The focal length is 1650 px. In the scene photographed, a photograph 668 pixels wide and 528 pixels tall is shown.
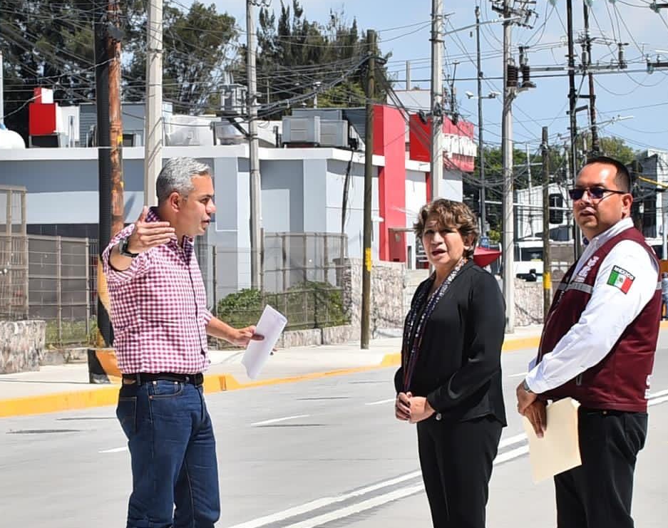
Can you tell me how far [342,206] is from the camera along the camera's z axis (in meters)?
57.4

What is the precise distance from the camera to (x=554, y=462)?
19.7ft

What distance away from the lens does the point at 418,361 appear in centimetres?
670

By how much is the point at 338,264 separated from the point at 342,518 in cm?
3289

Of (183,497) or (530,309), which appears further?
(530,309)

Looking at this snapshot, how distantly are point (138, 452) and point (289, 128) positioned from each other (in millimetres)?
57191

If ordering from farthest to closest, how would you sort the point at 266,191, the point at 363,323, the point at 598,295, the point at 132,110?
the point at 132,110
the point at 266,191
the point at 363,323
the point at 598,295

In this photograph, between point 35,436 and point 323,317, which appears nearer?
point 35,436

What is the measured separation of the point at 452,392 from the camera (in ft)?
21.5

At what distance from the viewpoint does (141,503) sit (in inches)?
265

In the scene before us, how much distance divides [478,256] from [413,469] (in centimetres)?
748

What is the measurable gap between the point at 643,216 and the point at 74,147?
90.3ft

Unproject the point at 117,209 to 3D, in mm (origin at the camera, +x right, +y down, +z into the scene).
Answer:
(-3426, -854, 26249)

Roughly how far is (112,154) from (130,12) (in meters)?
53.8

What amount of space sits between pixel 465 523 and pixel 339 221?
50.7 m

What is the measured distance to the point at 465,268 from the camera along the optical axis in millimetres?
6734

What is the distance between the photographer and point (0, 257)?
29167 mm

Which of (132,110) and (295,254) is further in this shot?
(132,110)

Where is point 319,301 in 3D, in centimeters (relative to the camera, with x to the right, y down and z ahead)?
(-37, 95, 4240)

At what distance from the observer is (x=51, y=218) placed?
2198 inches

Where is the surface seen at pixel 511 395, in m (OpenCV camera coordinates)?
(2.57, 1.91, 23.77)

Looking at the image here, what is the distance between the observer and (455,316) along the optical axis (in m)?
6.63

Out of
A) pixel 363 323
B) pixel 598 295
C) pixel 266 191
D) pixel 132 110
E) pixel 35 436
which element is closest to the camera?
pixel 598 295
